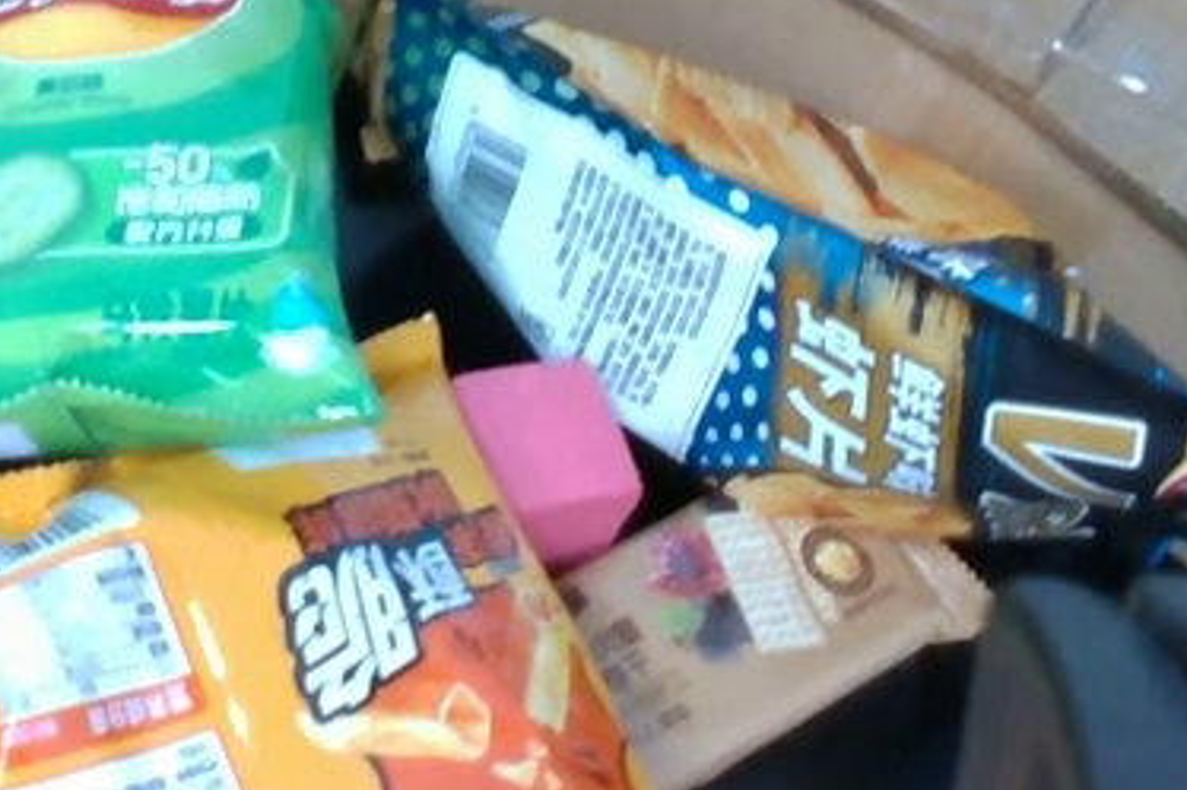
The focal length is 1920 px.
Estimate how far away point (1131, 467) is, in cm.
40.0
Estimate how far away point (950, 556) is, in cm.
47.6
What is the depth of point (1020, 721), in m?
0.107
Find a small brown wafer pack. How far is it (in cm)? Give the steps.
Location: (753, 610)
Edges: (715, 500), (829, 705)
Size in pixels = sqrt((829 - 715)^2 + (705 - 500)^2) = 235 px
Actual size ≈ 5.3 cm
Distance from the camera = focal length * actual size / size in pixels = 1920 * 5.3 / 235 = 43.3 cm
